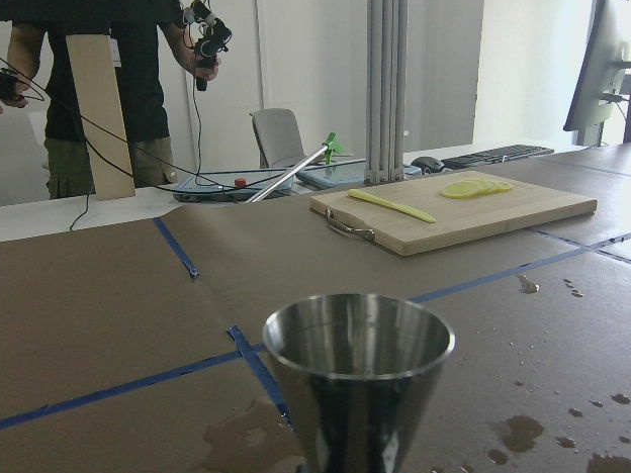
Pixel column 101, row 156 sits 1.172 metres from the camera.
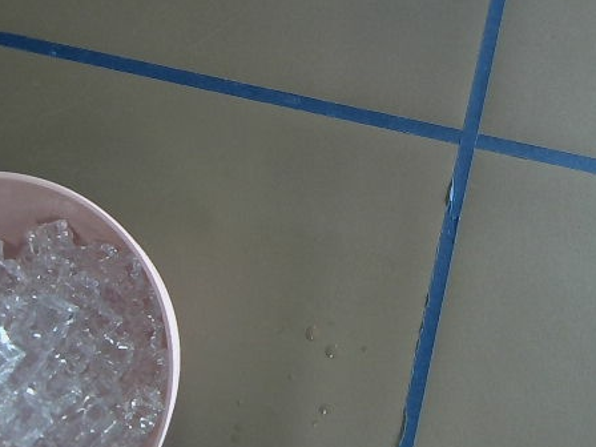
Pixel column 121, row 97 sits 0.425 metres from the camera.
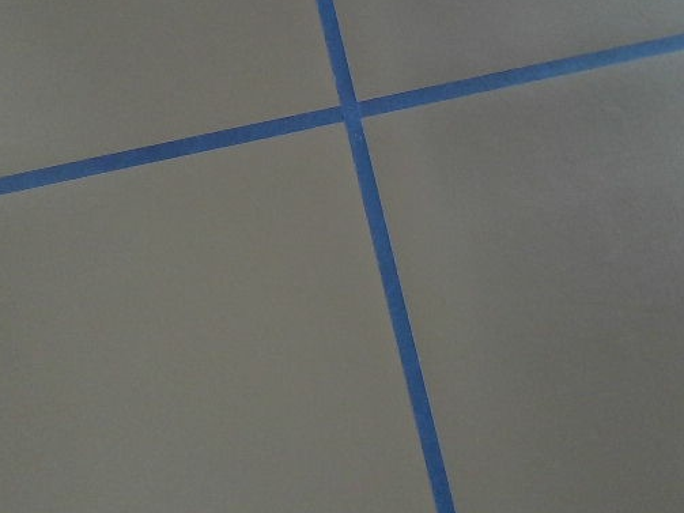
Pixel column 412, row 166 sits 0.375 metres from the camera.
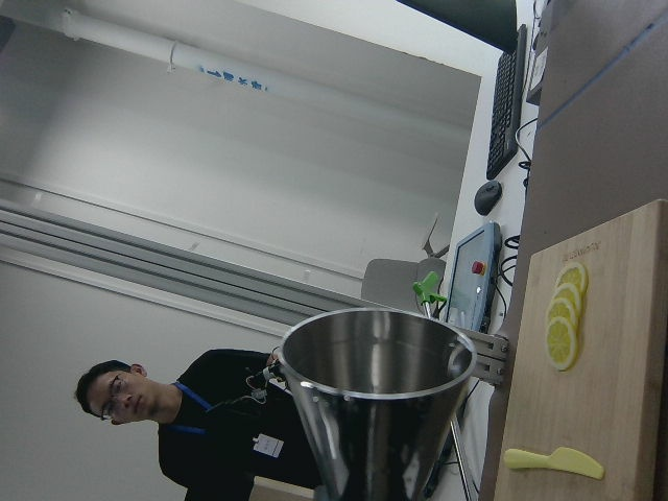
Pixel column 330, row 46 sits 2.384 metres from the camera.
